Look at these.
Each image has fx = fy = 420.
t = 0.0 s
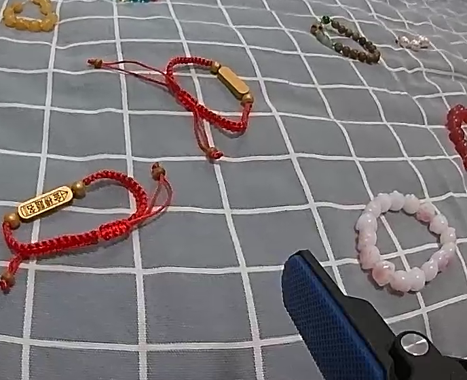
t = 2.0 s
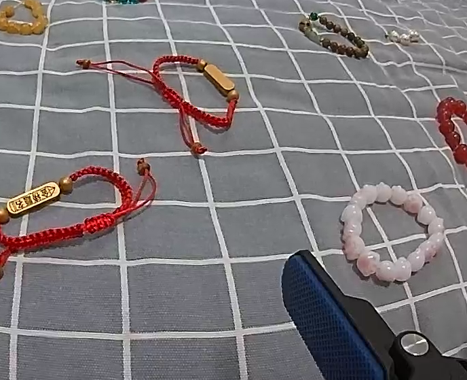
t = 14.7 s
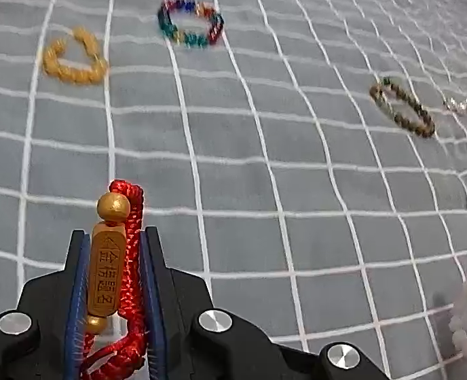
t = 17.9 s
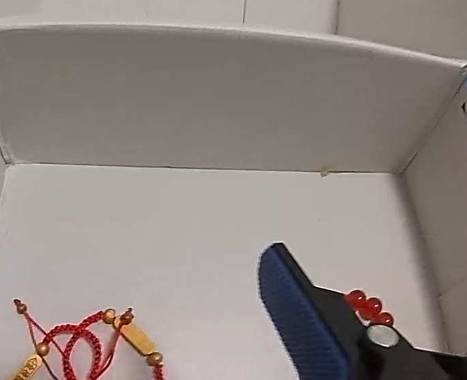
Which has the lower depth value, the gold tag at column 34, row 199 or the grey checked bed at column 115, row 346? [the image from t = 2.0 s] The grey checked bed is closer to the camera.
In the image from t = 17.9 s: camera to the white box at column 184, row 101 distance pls The white box at column 184, row 101 sits about 24.9 cm away.
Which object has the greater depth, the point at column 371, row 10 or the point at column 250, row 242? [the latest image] Looks like the point at column 371, row 10.
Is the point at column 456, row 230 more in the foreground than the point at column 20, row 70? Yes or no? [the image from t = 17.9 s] No
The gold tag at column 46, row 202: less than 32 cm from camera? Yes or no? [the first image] Yes
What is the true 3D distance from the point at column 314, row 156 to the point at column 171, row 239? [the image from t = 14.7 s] Close to 11.9 cm.
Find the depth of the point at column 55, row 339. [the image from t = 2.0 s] It's roughly 16.0 cm from the lens.
